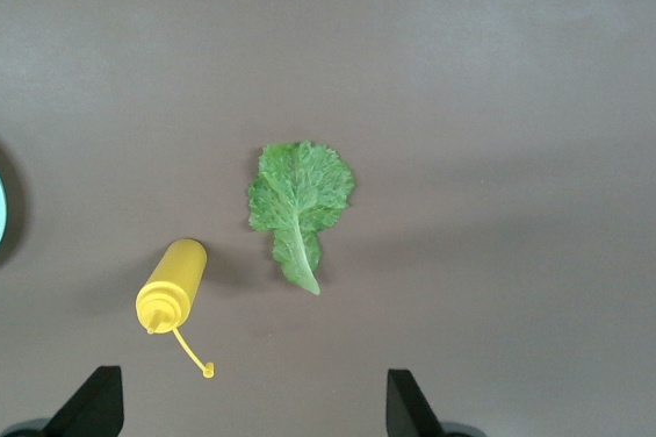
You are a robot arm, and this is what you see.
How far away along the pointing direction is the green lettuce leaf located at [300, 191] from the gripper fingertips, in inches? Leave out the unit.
13.4
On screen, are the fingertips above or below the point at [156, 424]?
above
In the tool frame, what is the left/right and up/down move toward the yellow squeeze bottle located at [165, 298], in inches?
left 3.6, down 1.4
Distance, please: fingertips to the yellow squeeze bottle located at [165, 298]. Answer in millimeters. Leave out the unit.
238
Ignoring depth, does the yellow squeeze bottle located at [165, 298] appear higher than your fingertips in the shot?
yes
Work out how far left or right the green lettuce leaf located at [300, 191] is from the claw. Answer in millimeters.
right 27
